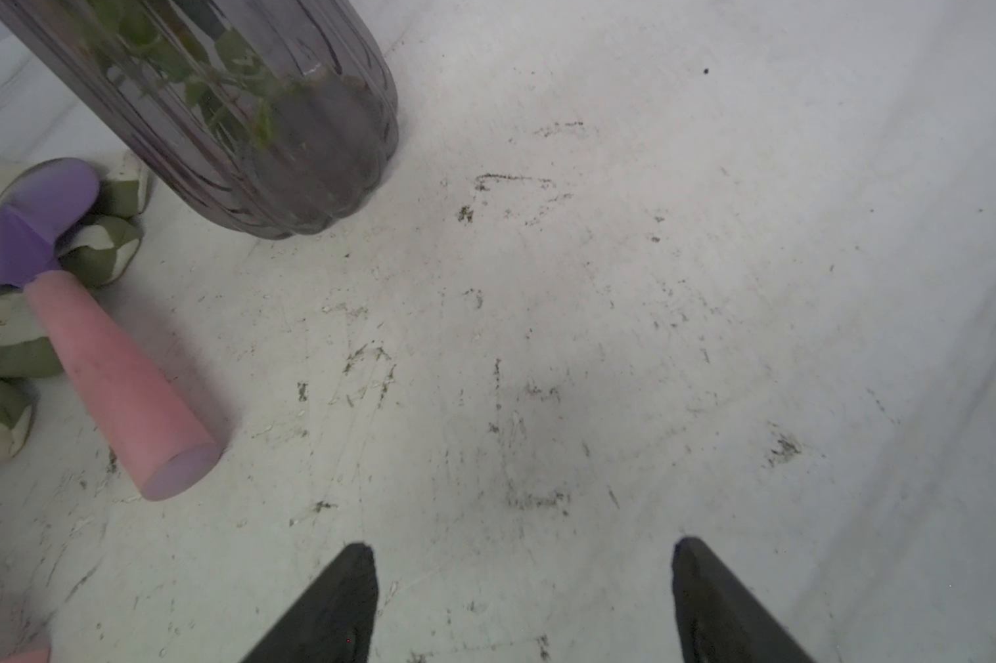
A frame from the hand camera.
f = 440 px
1. How long is the trowel handle, measured along its longest visible side, in metres? Tell me briefly.
0.104 metres end to end.
